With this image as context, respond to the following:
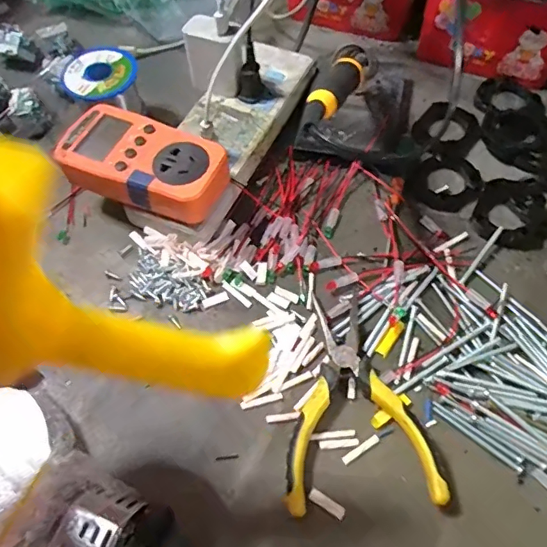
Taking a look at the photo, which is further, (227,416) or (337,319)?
(337,319)

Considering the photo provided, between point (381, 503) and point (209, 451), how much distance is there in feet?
0.368

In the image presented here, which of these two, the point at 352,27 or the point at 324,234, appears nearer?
the point at 324,234

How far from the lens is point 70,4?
0.538 meters

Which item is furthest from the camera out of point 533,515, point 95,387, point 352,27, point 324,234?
point 352,27

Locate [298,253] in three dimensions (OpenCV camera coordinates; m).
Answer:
(0.020, -0.016, 0.401)

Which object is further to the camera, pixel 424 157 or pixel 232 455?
pixel 424 157

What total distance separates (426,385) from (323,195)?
0.177 metres

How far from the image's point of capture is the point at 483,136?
460mm

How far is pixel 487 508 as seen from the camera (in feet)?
1.033

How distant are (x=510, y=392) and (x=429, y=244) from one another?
126mm

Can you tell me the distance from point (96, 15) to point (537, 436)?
0.594 metres

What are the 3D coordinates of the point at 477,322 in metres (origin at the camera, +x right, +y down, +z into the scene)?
(0.148, 0.035, 0.369)

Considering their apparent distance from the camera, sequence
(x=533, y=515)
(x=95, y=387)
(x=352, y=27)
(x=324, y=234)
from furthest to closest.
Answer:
1. (x=352, y=27)
2. (x=324, y=234)
3. (x=95, y=387)
4. (x=533, y=515)

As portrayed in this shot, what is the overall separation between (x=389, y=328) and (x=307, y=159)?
6.92 inches

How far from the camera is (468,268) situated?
0.394 metres

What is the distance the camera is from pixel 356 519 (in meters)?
0.311

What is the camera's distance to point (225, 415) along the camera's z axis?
339 mm

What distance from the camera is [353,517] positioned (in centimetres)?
31.1

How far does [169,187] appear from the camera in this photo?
1.183ft

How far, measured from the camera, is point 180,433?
0.332 m

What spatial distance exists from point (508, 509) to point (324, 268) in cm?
19.8

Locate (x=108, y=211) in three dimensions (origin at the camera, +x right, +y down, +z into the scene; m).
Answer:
(-0.145, -0.055, 0.435)
